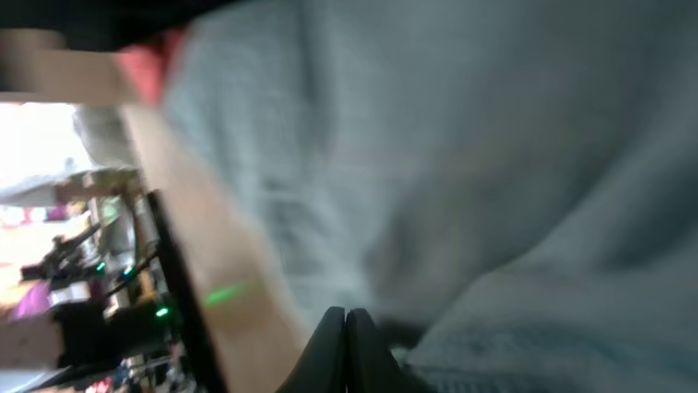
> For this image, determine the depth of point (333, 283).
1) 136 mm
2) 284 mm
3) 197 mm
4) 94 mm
3
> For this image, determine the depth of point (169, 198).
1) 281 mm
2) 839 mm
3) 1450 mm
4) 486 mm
4
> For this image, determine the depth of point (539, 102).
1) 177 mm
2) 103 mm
2
